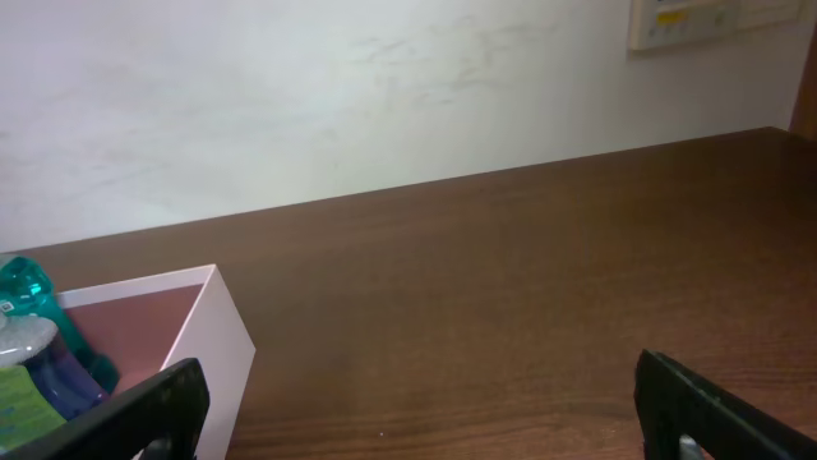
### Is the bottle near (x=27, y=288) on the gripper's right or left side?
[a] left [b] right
a

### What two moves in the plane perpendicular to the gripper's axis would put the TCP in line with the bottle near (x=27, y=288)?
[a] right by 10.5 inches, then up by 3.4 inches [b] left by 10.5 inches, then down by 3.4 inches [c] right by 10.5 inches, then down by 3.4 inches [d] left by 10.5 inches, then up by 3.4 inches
b

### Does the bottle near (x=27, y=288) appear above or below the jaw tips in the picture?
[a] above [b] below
a

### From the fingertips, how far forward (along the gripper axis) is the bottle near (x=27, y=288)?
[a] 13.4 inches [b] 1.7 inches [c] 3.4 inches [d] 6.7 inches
d

